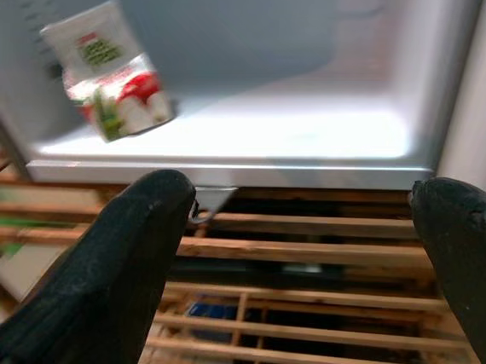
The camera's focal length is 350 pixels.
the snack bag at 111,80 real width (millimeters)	77
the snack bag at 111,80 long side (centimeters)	11.4
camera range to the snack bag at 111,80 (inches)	12.6
